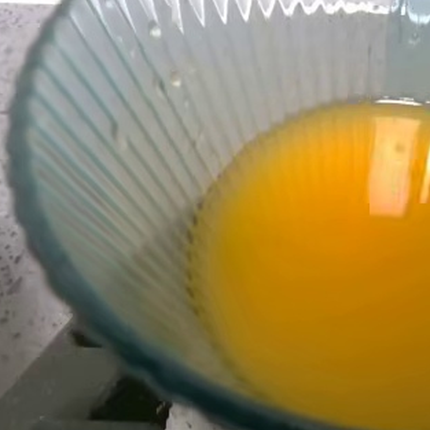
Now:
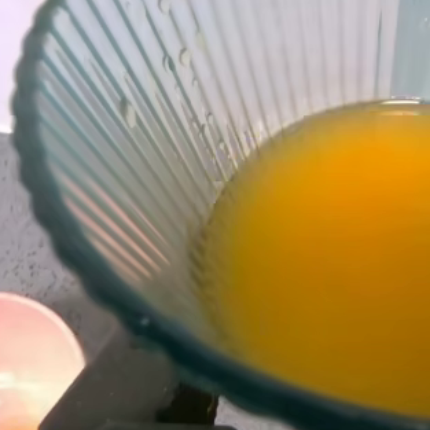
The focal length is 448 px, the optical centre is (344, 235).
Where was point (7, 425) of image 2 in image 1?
out of view
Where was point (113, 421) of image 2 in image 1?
on the gripper
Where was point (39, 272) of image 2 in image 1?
out of view
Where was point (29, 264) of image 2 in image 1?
out of view
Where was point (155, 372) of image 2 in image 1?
on the gripper
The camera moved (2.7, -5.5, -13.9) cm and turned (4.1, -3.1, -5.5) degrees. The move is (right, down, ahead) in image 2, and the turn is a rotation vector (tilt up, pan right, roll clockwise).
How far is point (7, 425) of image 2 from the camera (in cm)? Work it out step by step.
Same point in image 1: out of view, so can't triangulate
Estimated depth ~ 25.7 cm
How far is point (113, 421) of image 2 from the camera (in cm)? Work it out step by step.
Same point in image 1: it moves with the camera, so can't triangulate
Estimated depth ~ 6.8 cm
